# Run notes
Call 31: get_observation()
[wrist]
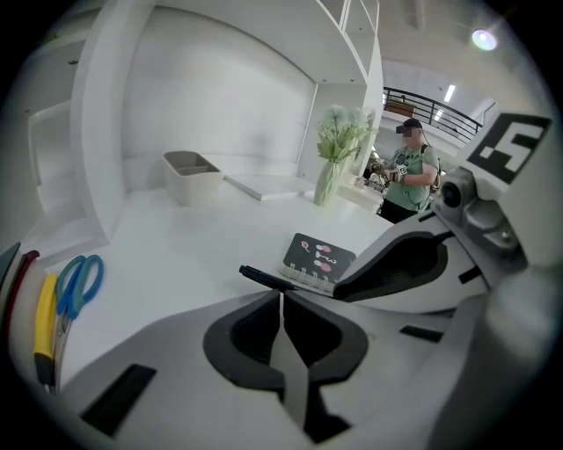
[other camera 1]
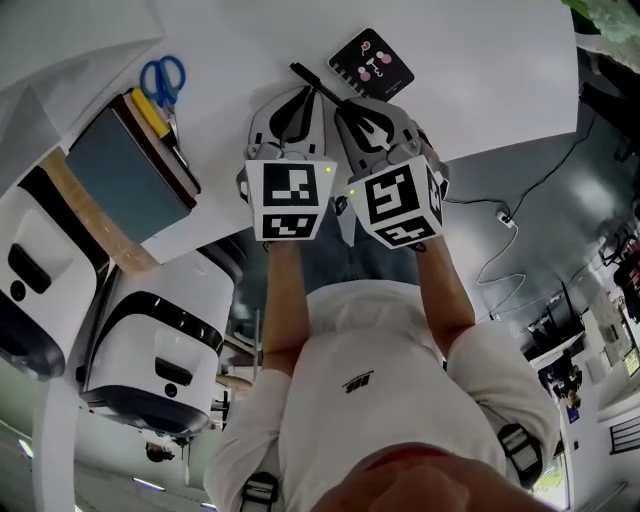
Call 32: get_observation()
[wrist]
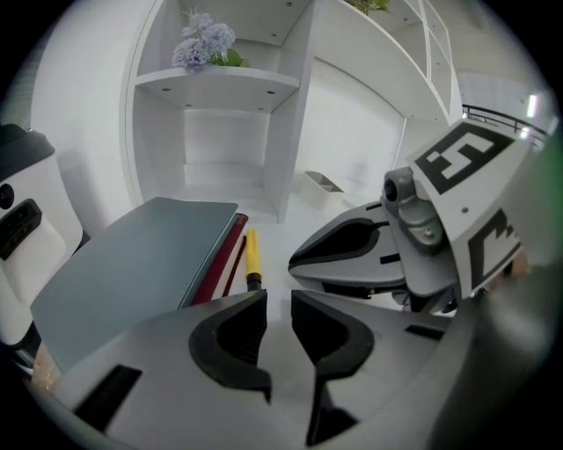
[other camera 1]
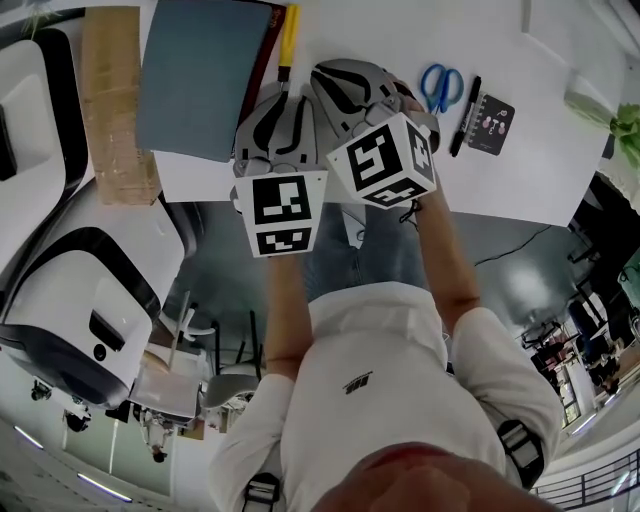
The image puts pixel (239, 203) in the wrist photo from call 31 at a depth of 27.7 cm.
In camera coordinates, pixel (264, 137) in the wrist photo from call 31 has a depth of 45.2 cm.
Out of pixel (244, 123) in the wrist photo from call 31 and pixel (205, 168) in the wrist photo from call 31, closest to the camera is pixel (205, 168) in the wrist photo from call 31.
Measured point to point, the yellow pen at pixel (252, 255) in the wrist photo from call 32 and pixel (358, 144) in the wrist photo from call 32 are 61.3 cm apart.
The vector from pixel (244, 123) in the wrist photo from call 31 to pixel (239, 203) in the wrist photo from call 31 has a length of 30.7 cm.
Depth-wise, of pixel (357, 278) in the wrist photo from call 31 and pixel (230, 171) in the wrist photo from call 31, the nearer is pixel (357, 278) in the wrist photo from call 31.
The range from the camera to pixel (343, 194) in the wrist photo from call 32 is 36.5 cm.
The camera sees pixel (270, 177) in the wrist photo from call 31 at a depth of 48.9 cm.
